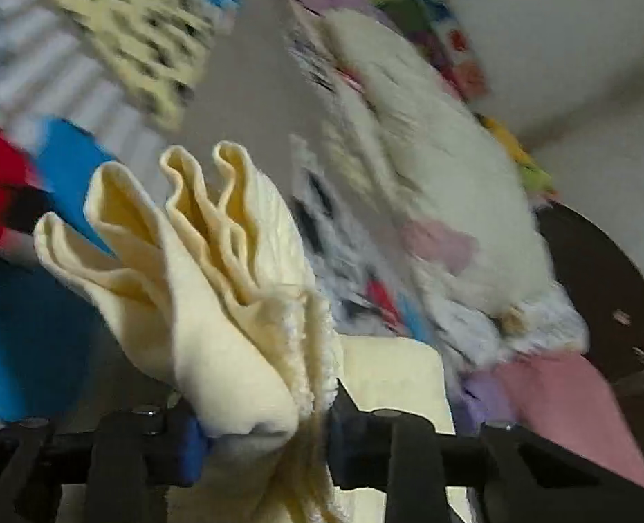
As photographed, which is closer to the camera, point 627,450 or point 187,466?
point 187,466

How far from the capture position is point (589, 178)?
68.54 inches

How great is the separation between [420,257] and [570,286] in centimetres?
70.9

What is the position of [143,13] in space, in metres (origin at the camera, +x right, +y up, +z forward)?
(-0.156, 0.226, 0.407)

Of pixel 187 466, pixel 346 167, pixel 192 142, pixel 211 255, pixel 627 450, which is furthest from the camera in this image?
pixel 627 450

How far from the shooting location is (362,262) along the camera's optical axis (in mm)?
684

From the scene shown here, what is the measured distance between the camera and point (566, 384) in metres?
1.081

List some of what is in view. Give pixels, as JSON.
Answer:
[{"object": "folded pale yellow fleece garment", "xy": [211, 268]}]

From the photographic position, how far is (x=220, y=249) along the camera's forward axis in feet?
0.437

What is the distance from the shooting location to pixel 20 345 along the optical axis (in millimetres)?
184

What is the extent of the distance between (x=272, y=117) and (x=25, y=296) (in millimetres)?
454

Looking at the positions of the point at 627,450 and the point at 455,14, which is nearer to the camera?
the point at 627,450

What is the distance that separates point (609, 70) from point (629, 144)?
1.175 feet

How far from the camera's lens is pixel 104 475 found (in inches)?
2.85

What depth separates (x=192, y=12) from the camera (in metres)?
0.520

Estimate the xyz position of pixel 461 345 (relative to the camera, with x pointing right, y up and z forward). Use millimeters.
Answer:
(278, -164, 986)

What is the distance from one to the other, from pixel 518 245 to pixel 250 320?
1.130 m

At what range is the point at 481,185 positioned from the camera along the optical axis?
3.553 feet
